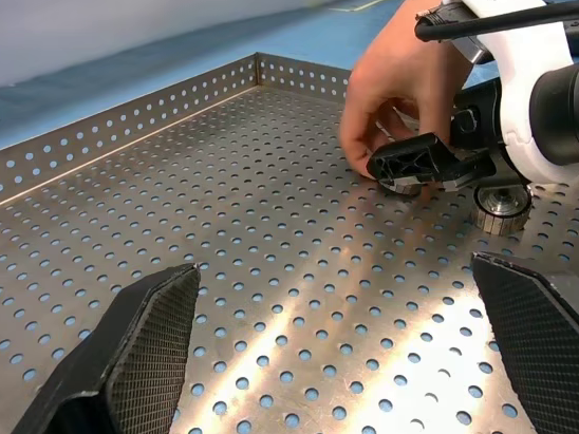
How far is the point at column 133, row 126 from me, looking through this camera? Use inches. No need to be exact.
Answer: 16 in
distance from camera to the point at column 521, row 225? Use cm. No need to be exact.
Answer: 27 cm
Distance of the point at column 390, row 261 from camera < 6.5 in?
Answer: no
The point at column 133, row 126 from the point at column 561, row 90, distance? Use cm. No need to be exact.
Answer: 34 cm
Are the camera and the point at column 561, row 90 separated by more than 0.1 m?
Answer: yes
